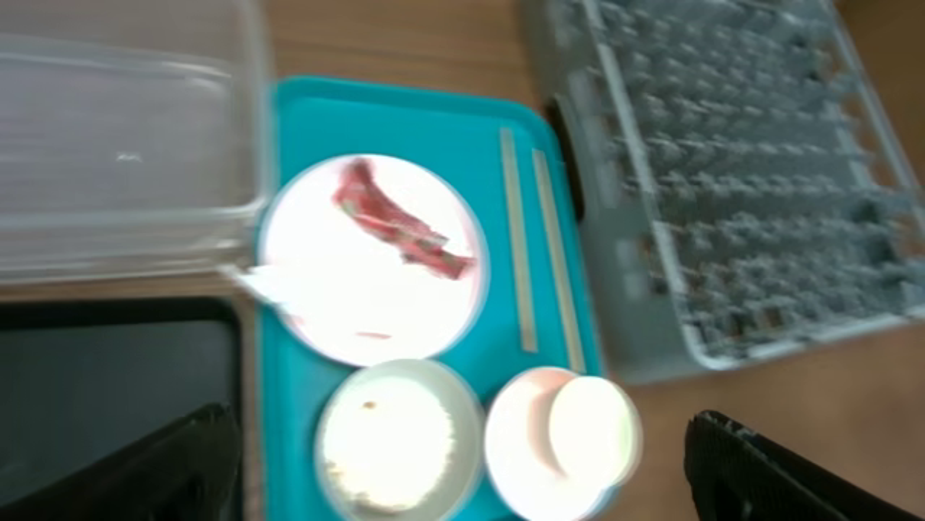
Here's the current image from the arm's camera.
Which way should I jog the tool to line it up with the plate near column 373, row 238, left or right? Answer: left
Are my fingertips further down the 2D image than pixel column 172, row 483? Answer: no
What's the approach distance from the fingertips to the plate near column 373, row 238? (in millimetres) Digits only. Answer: 305
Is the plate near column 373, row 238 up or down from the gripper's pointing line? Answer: down
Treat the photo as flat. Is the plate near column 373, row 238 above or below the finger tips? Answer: above
